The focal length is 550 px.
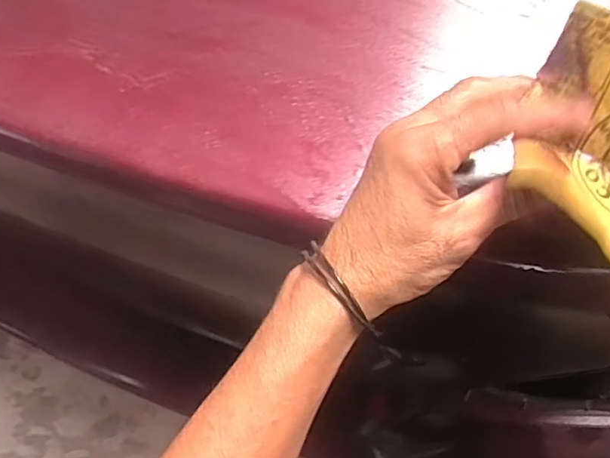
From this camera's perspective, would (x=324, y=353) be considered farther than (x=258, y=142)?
No

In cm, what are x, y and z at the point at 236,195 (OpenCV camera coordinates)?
(-4.5, -2.2, 38.8)

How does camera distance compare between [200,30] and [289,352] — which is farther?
[200,30]

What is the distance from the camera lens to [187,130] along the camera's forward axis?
40.7cm

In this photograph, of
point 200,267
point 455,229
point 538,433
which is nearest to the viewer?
point 455,229

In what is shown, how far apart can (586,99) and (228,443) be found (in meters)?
0.259

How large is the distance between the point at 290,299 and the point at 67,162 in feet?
0.727

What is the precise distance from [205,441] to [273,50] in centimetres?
28.2

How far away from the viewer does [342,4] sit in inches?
17.05

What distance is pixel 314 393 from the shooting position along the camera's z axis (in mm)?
295

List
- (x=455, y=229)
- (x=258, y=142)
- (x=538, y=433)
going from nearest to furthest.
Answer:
(x=455, y=229), (x=258, y=142), (x=538, y=433)

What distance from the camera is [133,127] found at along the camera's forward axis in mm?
413

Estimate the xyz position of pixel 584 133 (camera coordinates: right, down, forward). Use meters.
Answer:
(0.154, -0.053, 0.285)

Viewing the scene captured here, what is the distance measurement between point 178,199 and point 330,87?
137 millimetres

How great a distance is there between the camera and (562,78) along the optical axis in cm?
28.9

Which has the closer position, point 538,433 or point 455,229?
point 455,229

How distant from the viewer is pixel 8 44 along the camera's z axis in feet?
1.480

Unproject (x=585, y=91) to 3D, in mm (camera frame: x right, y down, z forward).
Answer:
(151, -74, 280)

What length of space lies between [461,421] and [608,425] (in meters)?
0.171

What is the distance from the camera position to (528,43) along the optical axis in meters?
0.366

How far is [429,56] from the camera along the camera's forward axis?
0.403 metres

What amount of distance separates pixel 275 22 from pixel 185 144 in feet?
0.395

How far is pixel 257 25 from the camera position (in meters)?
0.435
